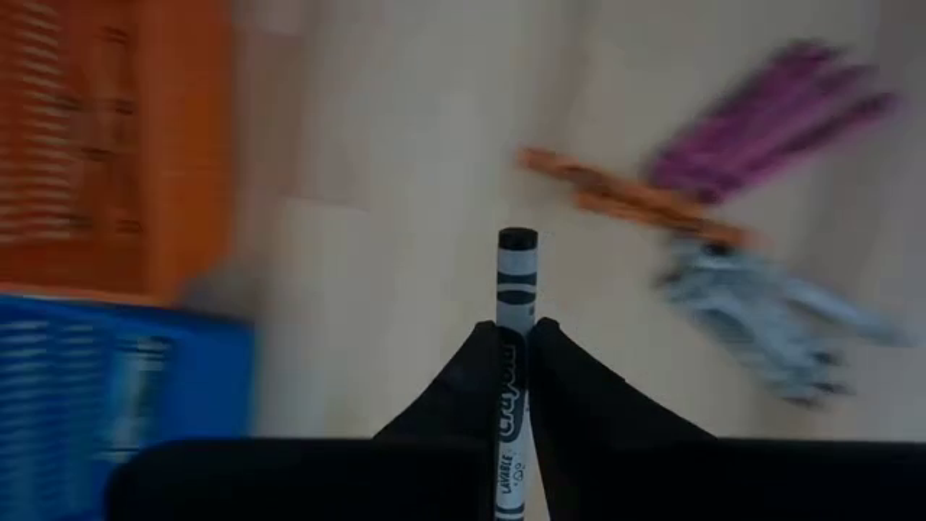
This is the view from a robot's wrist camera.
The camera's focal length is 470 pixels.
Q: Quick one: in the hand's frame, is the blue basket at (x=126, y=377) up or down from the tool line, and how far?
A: 9.4 cm down.
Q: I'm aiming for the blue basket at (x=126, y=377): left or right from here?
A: Left.
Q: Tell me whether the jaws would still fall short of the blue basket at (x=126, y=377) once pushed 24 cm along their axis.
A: Nope.
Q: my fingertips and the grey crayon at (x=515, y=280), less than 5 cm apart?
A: Yep.
